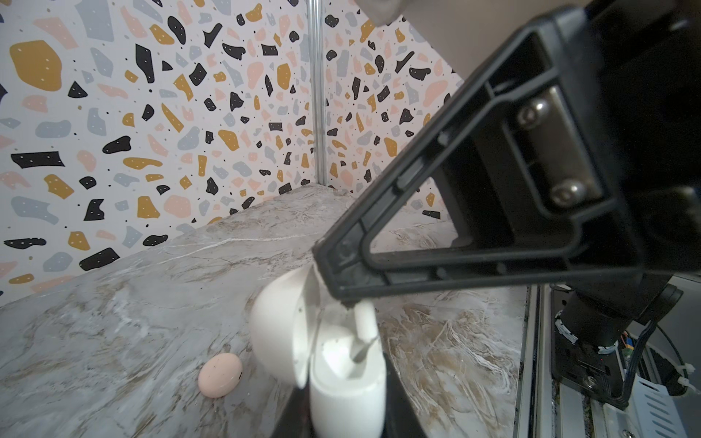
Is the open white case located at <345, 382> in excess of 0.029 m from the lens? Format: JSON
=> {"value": true}
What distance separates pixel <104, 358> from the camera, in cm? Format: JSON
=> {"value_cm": 33.1}
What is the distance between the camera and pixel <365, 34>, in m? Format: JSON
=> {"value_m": 0.708}
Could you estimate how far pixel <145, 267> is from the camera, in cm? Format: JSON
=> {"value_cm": 49.5}
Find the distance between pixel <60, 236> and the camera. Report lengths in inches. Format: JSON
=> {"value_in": 18.0}
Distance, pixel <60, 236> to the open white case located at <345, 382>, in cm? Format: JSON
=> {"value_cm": 66.3}
